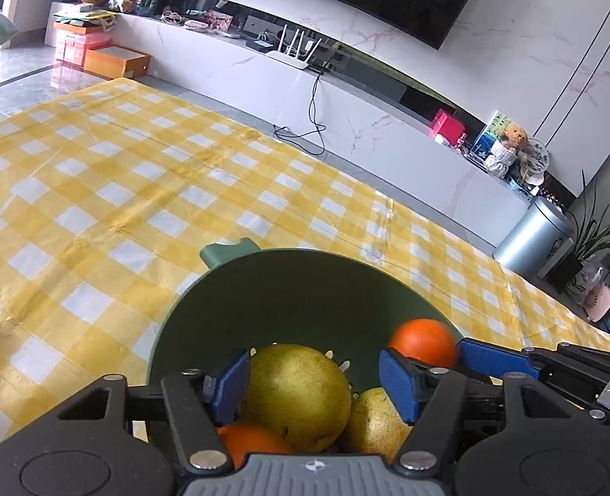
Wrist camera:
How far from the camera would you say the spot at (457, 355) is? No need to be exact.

Estimated at 19 cm.

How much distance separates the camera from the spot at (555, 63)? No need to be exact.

About 135 cm.

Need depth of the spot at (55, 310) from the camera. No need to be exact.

Estimated at 20 cm.

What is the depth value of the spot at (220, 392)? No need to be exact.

Roughly 9 cm.

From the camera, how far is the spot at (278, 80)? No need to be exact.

155 cm from the camera.

